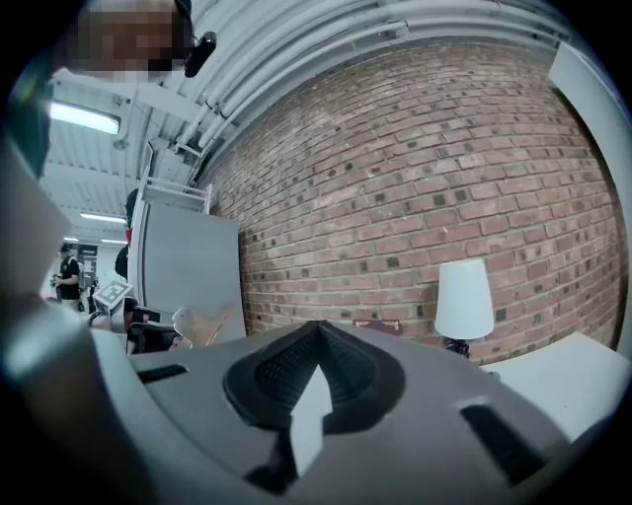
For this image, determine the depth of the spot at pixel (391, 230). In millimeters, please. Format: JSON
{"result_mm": 480}
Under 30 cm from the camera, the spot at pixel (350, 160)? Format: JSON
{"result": false}
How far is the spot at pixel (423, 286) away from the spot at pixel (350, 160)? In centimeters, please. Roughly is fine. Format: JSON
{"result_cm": 56}
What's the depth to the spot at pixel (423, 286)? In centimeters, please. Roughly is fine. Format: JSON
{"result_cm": 42}
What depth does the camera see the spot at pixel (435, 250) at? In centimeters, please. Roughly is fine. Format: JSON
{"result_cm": 40}
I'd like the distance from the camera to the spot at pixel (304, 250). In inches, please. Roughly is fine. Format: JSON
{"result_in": 26}
